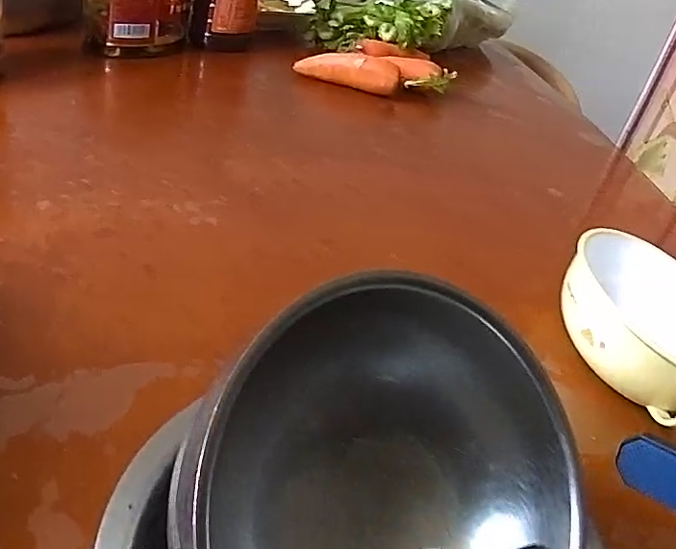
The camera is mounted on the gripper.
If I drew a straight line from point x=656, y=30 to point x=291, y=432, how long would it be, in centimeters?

183.5 cm

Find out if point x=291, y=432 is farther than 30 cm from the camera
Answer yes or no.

No

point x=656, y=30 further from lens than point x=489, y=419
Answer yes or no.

Yes

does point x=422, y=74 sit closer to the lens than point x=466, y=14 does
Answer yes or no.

Yes

